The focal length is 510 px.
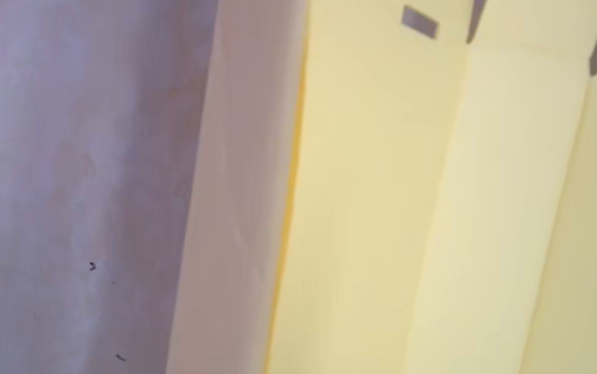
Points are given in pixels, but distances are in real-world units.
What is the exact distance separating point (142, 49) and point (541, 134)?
0.598 ft

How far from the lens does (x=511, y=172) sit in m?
0.19

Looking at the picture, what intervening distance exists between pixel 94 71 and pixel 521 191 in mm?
211

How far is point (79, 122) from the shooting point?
272mm

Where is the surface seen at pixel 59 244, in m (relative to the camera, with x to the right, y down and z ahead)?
(-0.135, 0.030, 0.269)

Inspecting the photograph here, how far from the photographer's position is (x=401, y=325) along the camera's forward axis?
0.18 m

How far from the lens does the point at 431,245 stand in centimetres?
18.7

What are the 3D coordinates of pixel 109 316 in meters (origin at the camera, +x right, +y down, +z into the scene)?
(-0.099, 0.063, 0.253)

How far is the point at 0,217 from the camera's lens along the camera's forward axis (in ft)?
0.94

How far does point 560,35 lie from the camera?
0.18m

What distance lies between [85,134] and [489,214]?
20.0cm

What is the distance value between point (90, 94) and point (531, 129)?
20.8 centimetres

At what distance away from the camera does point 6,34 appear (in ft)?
0.98

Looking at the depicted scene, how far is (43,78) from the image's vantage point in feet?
0.93

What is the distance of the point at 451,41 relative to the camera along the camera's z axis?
0.585 feet

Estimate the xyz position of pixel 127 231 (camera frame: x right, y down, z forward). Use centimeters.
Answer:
(-8.9, 2.2, 25.4)
